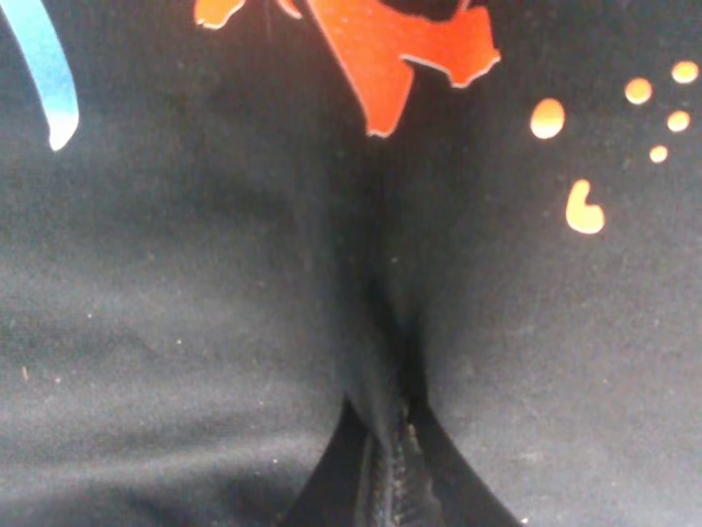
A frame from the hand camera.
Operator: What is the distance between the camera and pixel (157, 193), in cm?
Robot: 10.9 cm
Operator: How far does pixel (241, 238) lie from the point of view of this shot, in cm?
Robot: 11.3 cm
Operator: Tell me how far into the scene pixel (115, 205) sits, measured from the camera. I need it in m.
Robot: 0.110 m
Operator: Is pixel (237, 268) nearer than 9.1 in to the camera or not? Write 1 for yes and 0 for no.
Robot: 1
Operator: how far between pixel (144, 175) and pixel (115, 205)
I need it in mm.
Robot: 7 mm
